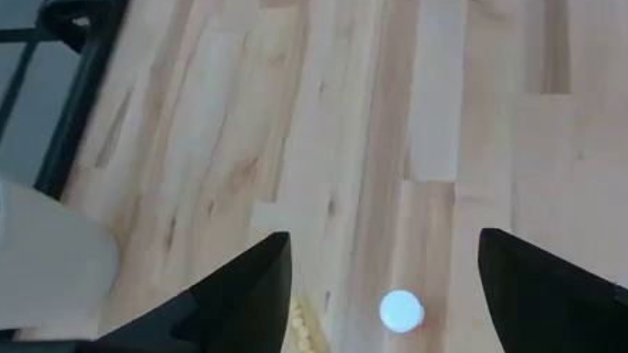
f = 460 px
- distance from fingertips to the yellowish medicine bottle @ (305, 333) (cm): 28.2
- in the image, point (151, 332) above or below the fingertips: below
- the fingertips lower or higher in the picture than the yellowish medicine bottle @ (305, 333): higher
